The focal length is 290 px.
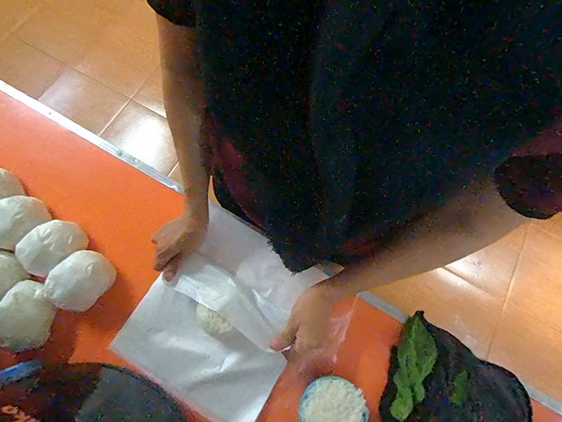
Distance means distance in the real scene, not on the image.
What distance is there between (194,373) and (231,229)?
22.4cm

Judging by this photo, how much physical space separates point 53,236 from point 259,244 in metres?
0.316

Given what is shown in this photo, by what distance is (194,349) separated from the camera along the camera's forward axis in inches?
17.92

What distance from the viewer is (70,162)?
0.599 metres

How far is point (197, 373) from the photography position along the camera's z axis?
0.441 metres

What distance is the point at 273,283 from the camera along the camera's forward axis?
1.574 ft

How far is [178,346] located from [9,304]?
9.55 inches

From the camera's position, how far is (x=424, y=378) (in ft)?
1.468

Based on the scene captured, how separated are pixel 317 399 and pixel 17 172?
620mm

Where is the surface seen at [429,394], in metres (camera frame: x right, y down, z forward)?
(0.222, 0.273, 0.438)

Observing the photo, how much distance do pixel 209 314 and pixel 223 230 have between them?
0.431 feet

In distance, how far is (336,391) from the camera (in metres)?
0.403

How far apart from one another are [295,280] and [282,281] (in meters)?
0.022

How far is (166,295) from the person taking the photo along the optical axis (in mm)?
475

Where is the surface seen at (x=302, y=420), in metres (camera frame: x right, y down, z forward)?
(0.029, 0.283, 0.395)

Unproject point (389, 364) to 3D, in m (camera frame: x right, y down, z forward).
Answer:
(0.172, 0.243, 0.464)

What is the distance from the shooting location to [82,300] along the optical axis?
43.9 cm

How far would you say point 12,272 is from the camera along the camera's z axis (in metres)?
0.440
